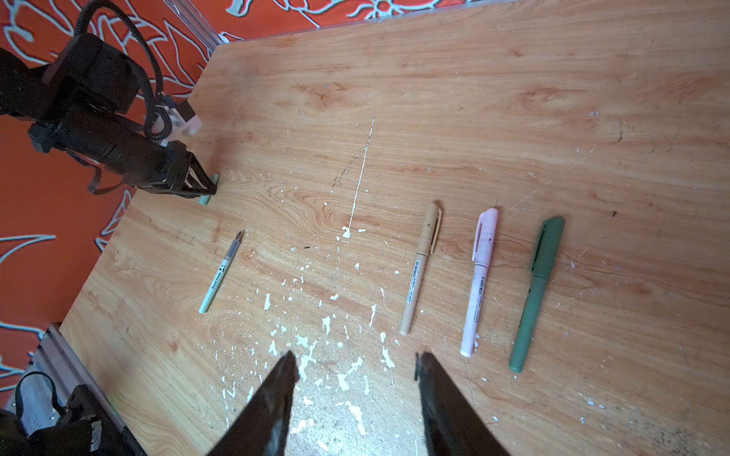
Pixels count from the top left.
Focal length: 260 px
(1) Which half of the photo should I crop off to remove the pink pen located at (487, 219), right or left?
Solution: right
(2) One person says the tan pen located at (432, 224) is left of the dark green pen located at (551, 231) in the camera view; another says right. Which word did the mistaken person use: right or left?
Solution: right
(3) If the arm was aimed at the pale green pen located at (237, 241) but stopped at the dark green pen located at (551, 231), on which side of its target did it miss, right or left?
Solution: right
(4) In 'from the camera, the pink pen located at (487, 219) is on the ___ of the pale green pen located at (237, 241)', which option is incorrect, right or left?
Solution: left
